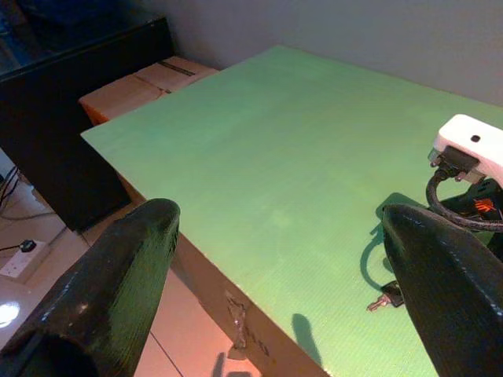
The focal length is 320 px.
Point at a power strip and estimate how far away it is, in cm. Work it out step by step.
Position in the image: (21, 266)
Opposite edges: (15, 252), (35, 270)
Span in the image = √((35 − 15)² + (270 − 252)²) = 27 px
True span ≈ 8.0 cm
Depth = focal length × true span ÷ span in the image = 320 × 8.0 ÷ 27 = 94.8 cm
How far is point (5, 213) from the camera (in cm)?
110.1
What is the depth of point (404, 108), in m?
0.480
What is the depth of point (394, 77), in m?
0.547
